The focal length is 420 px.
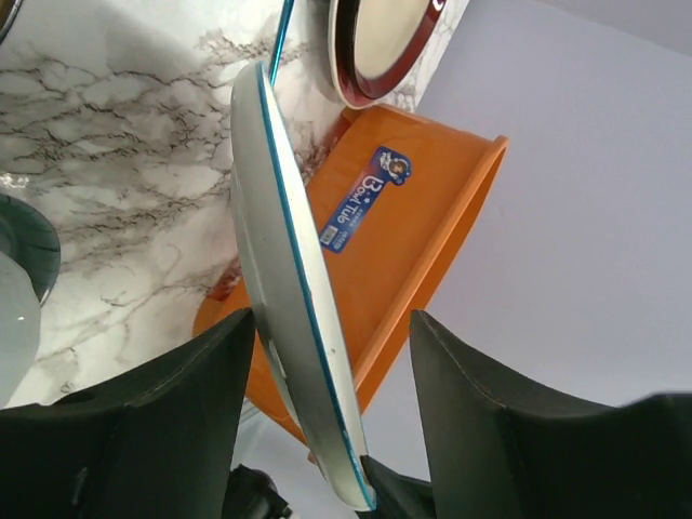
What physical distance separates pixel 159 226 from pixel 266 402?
0.180m

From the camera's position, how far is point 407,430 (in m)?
0.755

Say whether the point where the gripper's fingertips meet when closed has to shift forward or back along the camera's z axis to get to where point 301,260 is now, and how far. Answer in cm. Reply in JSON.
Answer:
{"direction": "back", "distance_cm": 2.4}

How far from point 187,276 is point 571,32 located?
2.219 ft

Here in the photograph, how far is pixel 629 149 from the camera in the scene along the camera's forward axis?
635 millimetres

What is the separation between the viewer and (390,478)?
21.3cm

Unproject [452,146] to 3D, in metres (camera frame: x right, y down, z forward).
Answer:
(0.101, -0.116, 0.413)

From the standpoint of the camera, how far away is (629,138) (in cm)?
63.4

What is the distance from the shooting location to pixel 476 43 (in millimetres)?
696

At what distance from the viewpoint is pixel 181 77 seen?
0.824 feet

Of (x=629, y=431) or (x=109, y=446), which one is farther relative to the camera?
(x=109, y=446)

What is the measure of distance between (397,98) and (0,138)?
19.36 inches

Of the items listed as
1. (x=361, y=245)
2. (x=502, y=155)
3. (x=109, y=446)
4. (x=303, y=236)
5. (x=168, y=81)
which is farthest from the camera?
(x=502, y=155)

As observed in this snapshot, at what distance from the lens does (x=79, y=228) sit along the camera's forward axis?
0.242m

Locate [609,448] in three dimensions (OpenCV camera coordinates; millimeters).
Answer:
(24, 17, 39)

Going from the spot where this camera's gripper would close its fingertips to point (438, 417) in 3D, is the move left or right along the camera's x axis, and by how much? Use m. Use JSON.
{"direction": "right", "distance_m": 0.027}

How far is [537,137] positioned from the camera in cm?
67.4

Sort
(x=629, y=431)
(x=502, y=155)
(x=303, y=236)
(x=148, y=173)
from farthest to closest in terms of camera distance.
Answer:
(x=502, y=155)
(x=148, y=173)
(x=303, y=236)
(x=629, y=431)

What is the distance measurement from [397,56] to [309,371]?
16.25 inches

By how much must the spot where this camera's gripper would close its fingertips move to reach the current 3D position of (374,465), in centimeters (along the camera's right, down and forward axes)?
(1.9, 7.9, 5.7)

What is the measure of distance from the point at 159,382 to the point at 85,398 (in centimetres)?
1.3

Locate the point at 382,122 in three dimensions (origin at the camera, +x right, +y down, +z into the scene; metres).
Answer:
(0.034, -0.147, 0.438)

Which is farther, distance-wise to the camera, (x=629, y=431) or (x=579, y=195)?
(x=579, y=195)

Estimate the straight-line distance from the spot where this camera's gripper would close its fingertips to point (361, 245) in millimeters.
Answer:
241

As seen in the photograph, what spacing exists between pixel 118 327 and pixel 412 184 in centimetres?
27.7

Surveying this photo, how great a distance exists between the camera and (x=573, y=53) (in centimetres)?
65.3

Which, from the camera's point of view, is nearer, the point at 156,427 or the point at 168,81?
the point at 156,427
